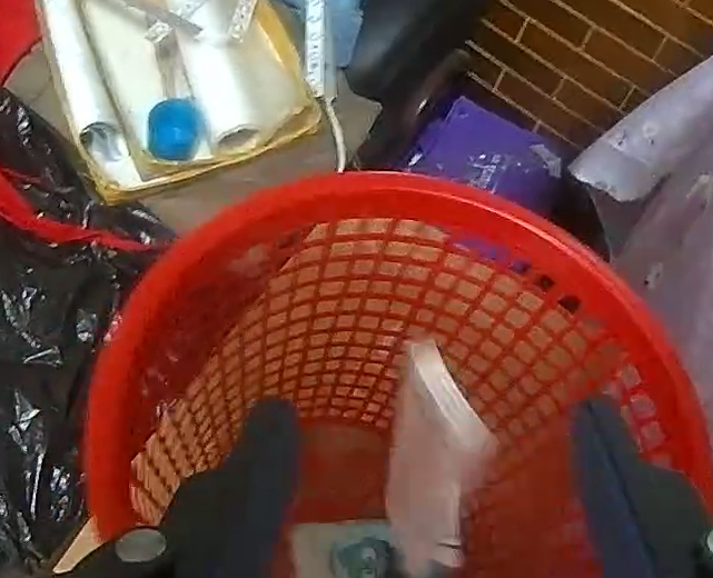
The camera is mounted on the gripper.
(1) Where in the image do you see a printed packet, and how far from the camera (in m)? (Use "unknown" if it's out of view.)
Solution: column 360, row 577, 0.330 meters
